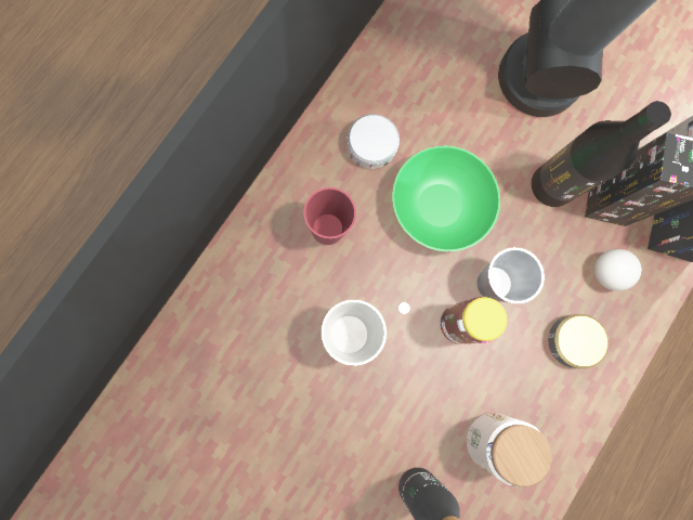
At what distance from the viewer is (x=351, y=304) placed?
0.85 meters

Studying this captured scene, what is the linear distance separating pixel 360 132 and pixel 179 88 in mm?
1159

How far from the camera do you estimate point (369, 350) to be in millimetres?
866

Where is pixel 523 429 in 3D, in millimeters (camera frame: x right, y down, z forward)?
(239, 229, 797)

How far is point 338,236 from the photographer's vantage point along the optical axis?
2.753 feet

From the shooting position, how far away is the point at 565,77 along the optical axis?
88.9 centimetres

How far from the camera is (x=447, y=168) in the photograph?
3.171ft

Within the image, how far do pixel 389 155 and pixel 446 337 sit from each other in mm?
304

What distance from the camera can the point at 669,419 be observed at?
182.7 centimetres

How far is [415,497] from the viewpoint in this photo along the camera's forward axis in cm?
78.0

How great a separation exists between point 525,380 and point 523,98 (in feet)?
1.51

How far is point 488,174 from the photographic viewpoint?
937mm

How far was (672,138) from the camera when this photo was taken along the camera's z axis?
78.4cm

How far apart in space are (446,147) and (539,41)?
0.20 metres

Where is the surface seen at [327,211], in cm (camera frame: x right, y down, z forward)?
(-3.1, -7.8, 94.3)

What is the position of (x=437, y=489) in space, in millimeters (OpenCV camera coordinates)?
(119, 299, 768)

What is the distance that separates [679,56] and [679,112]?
0.10 m

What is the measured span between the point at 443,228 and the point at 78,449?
2.180 ft
